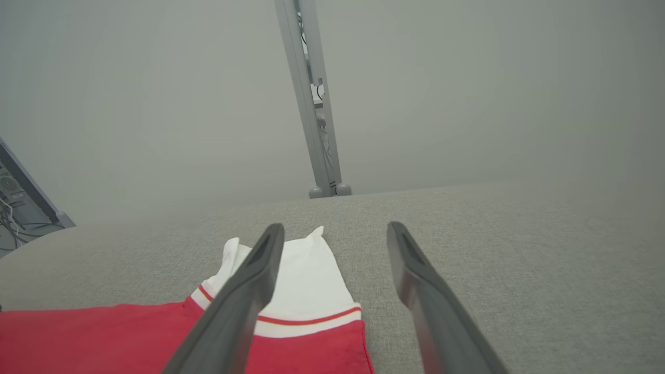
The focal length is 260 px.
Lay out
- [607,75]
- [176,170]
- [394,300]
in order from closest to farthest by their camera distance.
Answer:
[394,300] < [607,75] < [176,170]

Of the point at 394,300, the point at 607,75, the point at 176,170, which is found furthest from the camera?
the point at 176,170

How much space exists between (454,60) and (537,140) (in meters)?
0.278

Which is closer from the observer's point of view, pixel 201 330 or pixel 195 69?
pixel 201 330

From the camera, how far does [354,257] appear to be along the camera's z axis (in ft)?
0.861

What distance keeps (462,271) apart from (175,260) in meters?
0.311

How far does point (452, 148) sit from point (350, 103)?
0.880 feet

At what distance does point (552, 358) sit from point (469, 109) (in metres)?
0.524

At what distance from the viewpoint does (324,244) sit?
0.268m

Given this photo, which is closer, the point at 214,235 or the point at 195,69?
the point at 214,235

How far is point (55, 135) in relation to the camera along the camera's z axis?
0.720 m

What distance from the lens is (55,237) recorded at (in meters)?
0.442

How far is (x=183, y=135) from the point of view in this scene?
2.221 feet

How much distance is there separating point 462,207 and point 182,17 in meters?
0.652

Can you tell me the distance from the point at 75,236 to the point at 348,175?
0.570m

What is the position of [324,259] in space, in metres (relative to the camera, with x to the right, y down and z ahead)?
(-0.007, 0.072, 0.253)

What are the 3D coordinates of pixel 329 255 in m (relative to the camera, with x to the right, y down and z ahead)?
(-0.002, 0.069, 0.257)

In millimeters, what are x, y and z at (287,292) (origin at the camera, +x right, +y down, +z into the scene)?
(-39, 94, 227)

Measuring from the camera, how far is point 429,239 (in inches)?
10.75

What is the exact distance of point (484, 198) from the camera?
335 millimetres

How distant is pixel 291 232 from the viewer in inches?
12.52

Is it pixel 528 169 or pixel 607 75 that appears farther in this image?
pixel 528 169

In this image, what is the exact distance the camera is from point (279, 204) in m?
0.400
